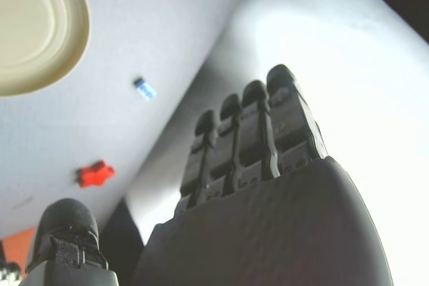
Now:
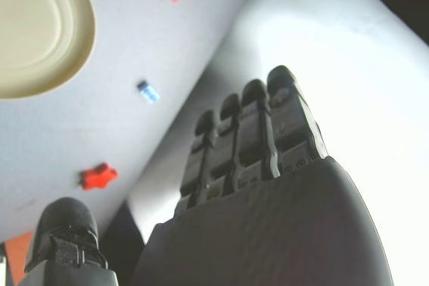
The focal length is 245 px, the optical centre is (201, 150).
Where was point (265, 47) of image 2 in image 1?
[263, 43]
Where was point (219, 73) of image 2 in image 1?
[217, 69]
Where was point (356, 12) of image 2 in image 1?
[354, 7]
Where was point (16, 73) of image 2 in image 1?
[9, 70]
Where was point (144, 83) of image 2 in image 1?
[140, 80]
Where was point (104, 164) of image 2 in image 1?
[101, 162]
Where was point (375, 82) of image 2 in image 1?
[373, 79]
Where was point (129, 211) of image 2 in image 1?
[127, 208]
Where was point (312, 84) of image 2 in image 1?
[309, 80]
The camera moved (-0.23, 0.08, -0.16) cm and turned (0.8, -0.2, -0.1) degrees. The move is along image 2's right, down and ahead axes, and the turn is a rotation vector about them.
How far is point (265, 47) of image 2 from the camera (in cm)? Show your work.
Same point in image 1: (263, 43)
Lens distortion: small
Corrected for the turn = (263, 43) rotated by (-0.8, 0.2, 0.1) degrees = (264, 47)
Parallax in x = 264 − 265 = -1 px, too small to triangulate
Depth ≈ 28.5 cm
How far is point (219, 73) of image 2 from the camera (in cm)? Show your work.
Same point in image 1: (217, 69)
Lens distortion: small
Corrected for the turn = (217, 69) rotated by (-0.8, 0.2, 0.1) degrees = (218, 73)
Parallax in x = 218 − 219 = -1 px, too small to triangulate
Depth ≈ 32.3 cm
